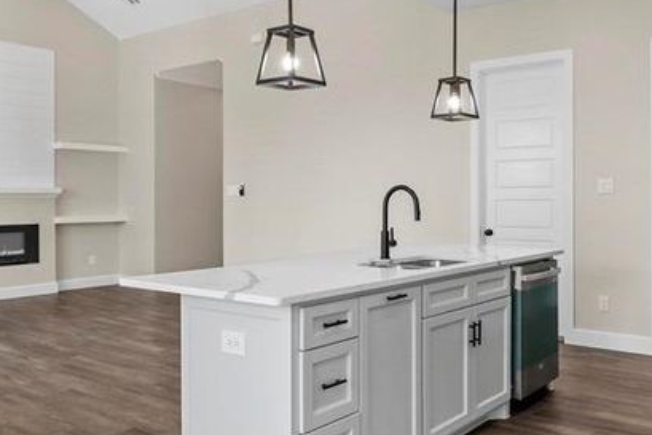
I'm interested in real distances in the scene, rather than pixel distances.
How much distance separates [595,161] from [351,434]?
11.1 feet

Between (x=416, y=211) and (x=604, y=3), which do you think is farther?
(x=604, y=3)

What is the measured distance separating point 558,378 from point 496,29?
287 centimetres

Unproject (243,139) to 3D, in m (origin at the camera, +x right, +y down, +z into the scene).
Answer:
(-0.89, -0.87, 7.66)

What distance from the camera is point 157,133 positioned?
8.92 m

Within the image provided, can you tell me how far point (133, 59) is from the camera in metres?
9.10

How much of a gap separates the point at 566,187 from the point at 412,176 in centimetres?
142

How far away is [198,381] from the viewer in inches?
106

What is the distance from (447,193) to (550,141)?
985 millimetres

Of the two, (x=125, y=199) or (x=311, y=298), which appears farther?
(x=125, y=199)

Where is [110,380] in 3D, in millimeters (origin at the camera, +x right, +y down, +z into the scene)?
(-1371, 1043, 4627)

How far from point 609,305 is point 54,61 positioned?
699 cm

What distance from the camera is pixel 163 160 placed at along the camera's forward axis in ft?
29.7

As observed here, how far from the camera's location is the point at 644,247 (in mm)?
4862

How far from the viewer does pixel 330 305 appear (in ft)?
8.12

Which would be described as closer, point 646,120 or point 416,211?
point 416,211

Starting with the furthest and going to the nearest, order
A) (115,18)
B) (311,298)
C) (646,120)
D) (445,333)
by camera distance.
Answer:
1. (115,18)
2. (646,120)
3. (445,333)
4. (311,298)

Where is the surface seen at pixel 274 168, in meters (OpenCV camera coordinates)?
(-0.52, -0.53, 7.35)

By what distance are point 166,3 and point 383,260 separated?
5.78m

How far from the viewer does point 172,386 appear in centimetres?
445

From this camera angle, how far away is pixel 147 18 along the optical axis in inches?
333

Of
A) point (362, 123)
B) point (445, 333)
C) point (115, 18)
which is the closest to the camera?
point (445, 333)

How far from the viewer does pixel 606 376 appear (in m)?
4.34
